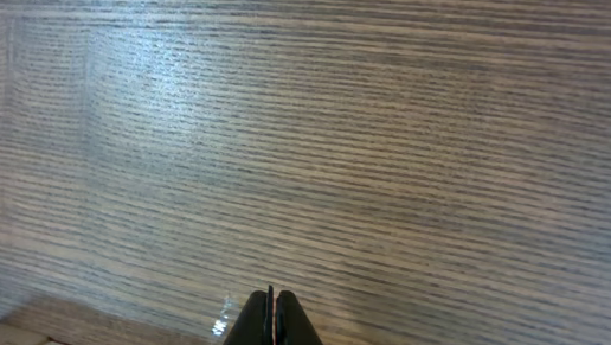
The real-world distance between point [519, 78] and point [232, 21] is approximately 3.5 inches.
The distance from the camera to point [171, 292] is 5.5 inches.
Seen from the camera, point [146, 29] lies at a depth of 5.1 inches.
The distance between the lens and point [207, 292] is 5.4 inches.
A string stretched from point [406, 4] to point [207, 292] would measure 4.6 inches.
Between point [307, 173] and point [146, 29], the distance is 3.0 inches.
